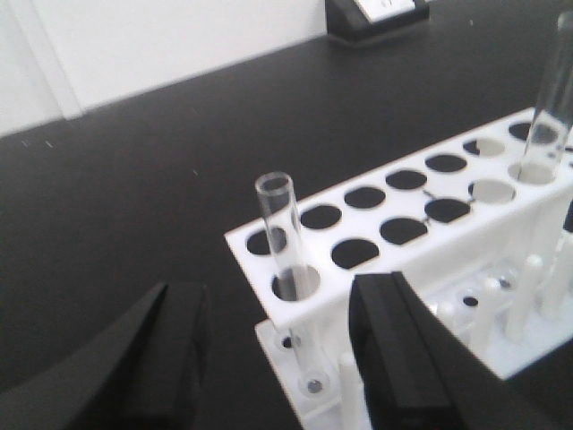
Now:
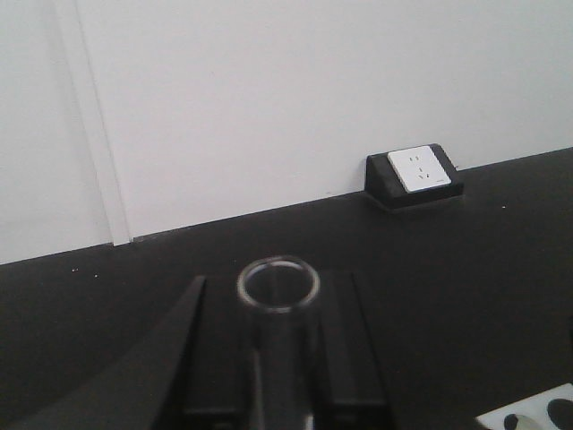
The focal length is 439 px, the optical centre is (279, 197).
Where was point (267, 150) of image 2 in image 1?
out of view
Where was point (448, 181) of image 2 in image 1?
[412, 4]
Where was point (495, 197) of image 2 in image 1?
[463, 17]
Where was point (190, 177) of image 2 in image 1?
[131, 31]
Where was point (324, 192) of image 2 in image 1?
[283, 38]
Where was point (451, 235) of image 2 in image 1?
[417, 54]
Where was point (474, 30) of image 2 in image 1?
out of view
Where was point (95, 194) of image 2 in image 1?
[29, 59]
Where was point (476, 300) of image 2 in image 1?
[443, 103]
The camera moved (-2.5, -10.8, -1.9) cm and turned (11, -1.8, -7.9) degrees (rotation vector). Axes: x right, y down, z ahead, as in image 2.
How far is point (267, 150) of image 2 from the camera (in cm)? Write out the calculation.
In image 1: out of view, so can't triangulate
Estimated depth ~ 73.0 cm
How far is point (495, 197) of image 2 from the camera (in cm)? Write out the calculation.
In image 1: (463, 17)
Lens distortion: small
Corrected for the turn = (463, 17) rotated by (-11, 1.8, 7.9) degrees = (486, 134)
Disparity in y = 134 - 197 = -63 px
Pixels from centre = 134 - 197 = -63 px
Depth = (focal length * move down - pixels from centre * move ahead) / disparity = (439 * (-10.8) - (-63) * (-1.9)) / (-63) = (-4741.2 - 119.7) / (-63) = -4860.9 / (-63) = 77.2 cm
